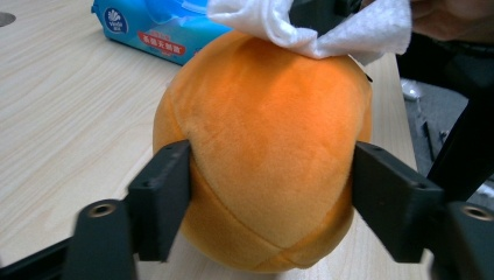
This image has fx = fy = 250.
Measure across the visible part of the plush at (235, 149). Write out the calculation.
Real size ≈ 7.6 cm
Endpoints: (154, 132), (350, 175)
Apparent size = sqrt((350 - 154)^2 + (175 - 132)^2) = 201 px
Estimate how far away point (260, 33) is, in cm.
8.7
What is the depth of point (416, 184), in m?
0.07
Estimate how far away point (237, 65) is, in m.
0.09
